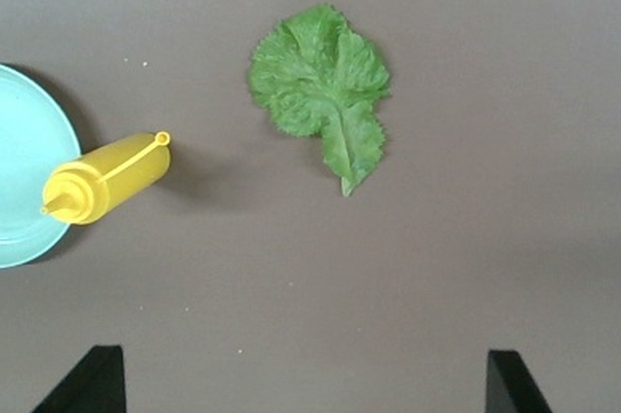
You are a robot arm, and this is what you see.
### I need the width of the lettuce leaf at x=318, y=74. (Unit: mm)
About 142 millimeters, judging by the image.

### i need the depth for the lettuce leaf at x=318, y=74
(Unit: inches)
The depth is 21.6 inches.

